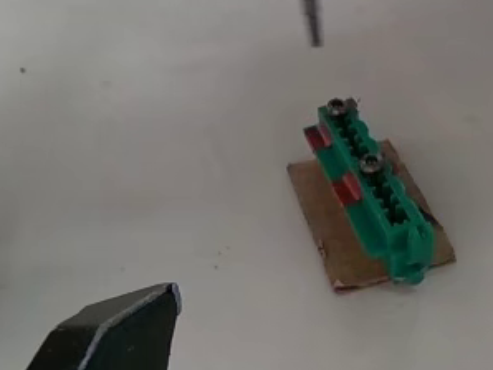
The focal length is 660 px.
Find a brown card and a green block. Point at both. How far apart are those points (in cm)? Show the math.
Brown card: at (353, 270), depth ≈ 13.9 cm
Green block: at (392, 232), depth ≈ 12.9 cm
Gap across the image ≈ 1.1 cm
Depth gap = 13.9 - 12.9 = 1.0 cm
Total distance = √(gap across the image² + depth gap²) = √(1.1² + 1.0²) = 1.5 cm
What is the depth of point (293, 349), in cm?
13.0
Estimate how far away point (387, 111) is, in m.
0.17
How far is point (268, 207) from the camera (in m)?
0.15
